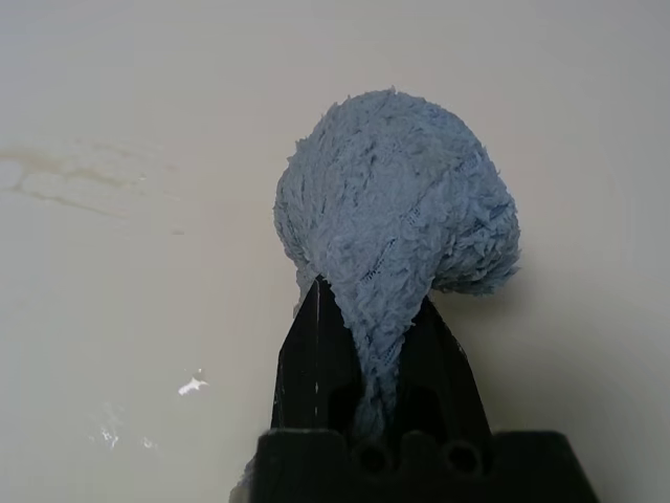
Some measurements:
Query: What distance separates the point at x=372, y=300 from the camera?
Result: Roughly 3.4 inches from the viewpoint.
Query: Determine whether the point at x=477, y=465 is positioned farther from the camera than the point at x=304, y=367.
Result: No.
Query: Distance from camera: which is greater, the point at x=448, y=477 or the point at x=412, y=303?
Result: The point at x=412, y=303.
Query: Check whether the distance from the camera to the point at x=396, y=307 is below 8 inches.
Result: Yes.
